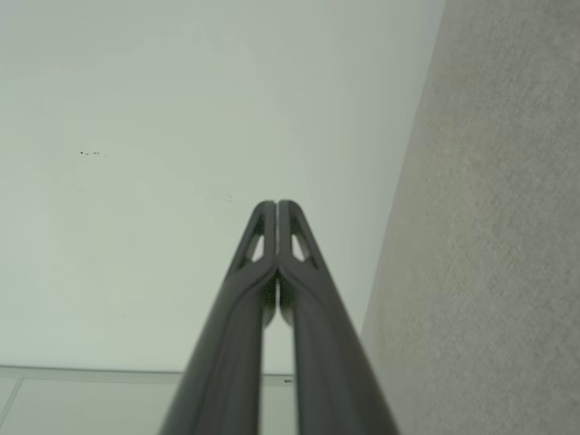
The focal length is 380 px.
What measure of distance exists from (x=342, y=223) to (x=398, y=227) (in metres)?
0.28

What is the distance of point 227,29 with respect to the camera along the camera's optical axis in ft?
1.73

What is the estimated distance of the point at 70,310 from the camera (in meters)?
0.80

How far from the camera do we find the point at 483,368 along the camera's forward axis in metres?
0.25

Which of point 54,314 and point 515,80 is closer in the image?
point 515,80

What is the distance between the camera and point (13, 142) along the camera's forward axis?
582 millimetres

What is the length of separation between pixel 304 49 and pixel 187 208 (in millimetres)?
330

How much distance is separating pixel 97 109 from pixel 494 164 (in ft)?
1.80

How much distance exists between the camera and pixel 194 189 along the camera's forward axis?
25.39 inches

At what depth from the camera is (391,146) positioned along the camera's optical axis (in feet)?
2.09

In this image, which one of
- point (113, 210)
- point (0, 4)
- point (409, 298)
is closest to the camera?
point (409, 298)

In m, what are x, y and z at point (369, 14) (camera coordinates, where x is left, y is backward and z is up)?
(-0.112, -0.524, 0.288)

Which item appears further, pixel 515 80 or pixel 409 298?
pixel 409 298

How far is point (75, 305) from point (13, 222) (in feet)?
0.73

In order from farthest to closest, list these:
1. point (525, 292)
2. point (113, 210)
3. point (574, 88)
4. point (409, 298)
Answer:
point (113, 210), point (409, 298), point (525, 292), point (574, 88)

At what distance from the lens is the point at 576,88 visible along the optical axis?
0.17m

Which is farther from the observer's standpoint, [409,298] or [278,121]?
[278,121]

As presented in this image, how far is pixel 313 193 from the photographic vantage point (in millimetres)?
669

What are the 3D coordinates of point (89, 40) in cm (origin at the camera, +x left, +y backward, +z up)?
(28.9, -51.6, 25.5)

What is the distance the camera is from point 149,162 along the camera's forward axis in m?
0.61

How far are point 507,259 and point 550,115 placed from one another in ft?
0.27

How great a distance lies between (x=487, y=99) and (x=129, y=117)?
19.91 inches

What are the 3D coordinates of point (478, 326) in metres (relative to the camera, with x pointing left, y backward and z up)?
(-0.122, -0.256, -0.070)
